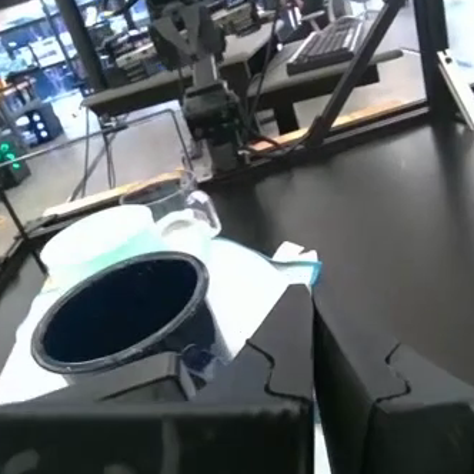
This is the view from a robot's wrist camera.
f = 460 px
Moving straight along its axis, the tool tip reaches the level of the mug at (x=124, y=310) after 168mm.
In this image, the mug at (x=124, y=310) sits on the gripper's left.
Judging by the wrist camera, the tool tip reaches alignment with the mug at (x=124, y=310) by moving down.
